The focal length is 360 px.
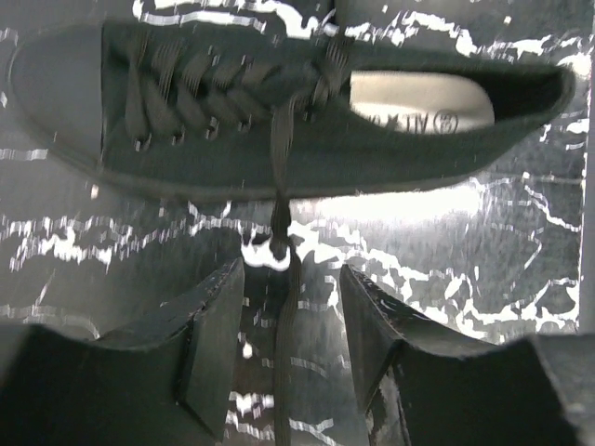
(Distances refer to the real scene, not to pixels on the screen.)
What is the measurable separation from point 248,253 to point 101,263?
0.276 ft

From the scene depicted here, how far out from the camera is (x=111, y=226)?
0.206m

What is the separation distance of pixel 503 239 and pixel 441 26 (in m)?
0.132

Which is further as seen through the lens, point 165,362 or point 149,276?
point 149,276

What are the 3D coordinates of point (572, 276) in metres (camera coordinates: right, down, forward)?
(0.165, 0.030, 0.216)

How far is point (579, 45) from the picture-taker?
21.6cm

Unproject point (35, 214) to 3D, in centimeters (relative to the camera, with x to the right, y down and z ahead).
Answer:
(-15.0, -0.7, 20.4)

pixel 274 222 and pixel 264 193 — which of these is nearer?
pixel 264 193

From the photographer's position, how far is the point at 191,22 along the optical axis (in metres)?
0.208

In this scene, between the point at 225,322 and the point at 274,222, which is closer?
the point at 225,322

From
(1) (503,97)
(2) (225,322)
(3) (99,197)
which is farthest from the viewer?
(3) (99,197)

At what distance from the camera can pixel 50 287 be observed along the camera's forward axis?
0.672ft

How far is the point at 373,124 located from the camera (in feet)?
0.488

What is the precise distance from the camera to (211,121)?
0.162 metres

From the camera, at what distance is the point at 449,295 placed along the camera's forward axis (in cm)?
21.3

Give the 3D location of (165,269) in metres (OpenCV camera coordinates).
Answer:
(-0.076, 0.025, 0.207)

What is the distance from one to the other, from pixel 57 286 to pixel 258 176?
0.135 m

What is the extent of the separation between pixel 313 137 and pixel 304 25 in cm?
9.6

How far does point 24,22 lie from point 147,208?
0.414 ft

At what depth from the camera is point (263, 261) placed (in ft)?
0.686

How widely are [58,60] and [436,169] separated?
0.596ft

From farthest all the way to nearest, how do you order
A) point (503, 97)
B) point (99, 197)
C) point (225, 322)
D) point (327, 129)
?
point (99, 197) → point (503, 97) → point (327, 129) → point (225, 322)

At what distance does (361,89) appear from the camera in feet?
0.609
